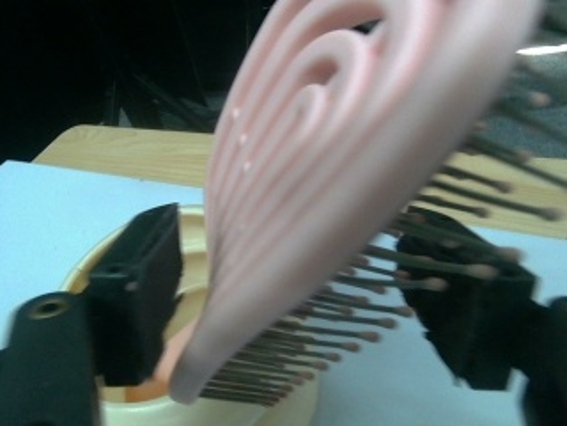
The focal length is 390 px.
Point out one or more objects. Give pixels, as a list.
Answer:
- blurred brush (319, 160)
- holder (248, 412)

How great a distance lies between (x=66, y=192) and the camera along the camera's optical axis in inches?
13.87

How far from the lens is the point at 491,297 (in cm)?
7.4

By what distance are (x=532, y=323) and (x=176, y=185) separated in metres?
0.299

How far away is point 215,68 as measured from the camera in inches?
54.66

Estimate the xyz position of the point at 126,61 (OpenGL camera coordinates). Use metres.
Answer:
(-0.517, 0.499, -1.224)

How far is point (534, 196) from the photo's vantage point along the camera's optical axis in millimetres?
292

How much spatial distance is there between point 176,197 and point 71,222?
0.315 ft

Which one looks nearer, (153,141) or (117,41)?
(153,141)

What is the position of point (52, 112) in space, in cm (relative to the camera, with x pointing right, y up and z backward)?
(-70.9, 30.7, -111.9)

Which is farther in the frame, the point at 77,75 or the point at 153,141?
the point at 77,75

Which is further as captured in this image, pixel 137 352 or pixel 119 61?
pixel 119 61

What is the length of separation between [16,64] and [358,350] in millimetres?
1200

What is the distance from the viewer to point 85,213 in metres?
0.326

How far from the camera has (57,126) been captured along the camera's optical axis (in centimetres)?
114.6

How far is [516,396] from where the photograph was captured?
18.8cm

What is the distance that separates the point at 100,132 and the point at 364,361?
408 mm

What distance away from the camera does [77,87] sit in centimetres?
118.5
